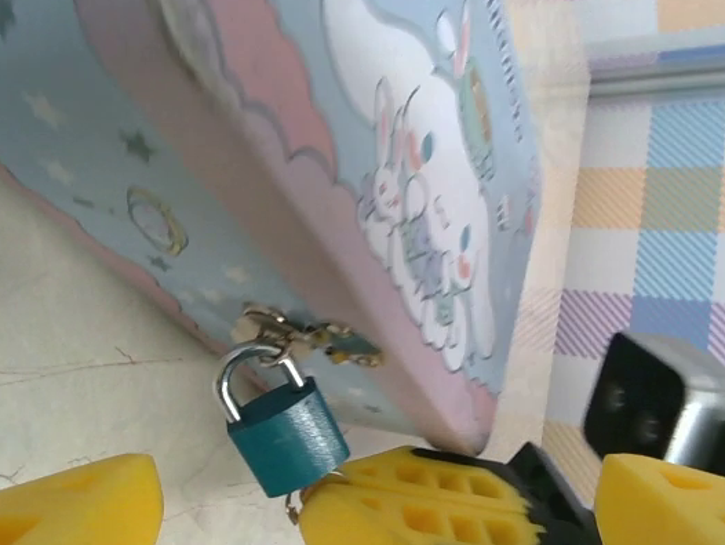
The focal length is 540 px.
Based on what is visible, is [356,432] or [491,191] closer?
[491,191]

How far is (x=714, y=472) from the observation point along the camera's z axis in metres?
0.137

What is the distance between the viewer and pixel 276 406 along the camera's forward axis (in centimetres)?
13.4

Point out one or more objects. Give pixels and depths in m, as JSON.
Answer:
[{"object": "latch", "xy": [314, 337], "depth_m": 0.128}, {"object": "cartoon-printed tin", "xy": [356, 153], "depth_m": 0.104}, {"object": "tiny teal padlock", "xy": [287, 429], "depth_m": 0.132}]

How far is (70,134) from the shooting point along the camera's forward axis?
0.305ft

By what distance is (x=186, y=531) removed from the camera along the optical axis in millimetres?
177

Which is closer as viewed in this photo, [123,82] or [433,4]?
[123,82]

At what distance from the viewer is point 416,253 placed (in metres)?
0.126

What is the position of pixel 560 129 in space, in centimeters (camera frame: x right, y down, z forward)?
(21.6, -15.6, 58.6)

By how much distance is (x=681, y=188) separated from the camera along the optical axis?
68.7 centimetres

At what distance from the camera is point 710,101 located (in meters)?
0.694

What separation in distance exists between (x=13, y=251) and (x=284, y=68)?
3.30 inches

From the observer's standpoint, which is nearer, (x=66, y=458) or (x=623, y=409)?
(x=66, y=458)

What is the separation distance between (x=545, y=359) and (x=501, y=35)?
49.6cm

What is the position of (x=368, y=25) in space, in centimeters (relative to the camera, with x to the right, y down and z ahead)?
(0.1, -4.7, 10.4)

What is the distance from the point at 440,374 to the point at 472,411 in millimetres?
29

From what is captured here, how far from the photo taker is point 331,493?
0.477ft

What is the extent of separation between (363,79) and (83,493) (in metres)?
0.084
